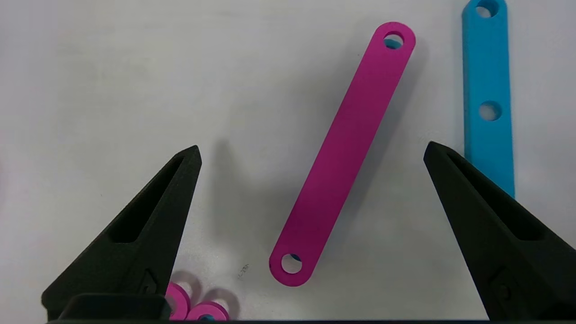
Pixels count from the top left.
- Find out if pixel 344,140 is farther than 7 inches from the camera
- no
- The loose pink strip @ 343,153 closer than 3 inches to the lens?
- no
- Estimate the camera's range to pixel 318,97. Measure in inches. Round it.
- 6 inches
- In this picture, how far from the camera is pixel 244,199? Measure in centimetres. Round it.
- 15 centimetres
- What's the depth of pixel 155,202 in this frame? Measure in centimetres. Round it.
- 10 centimetres
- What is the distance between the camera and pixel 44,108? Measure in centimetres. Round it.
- 16 centimetres
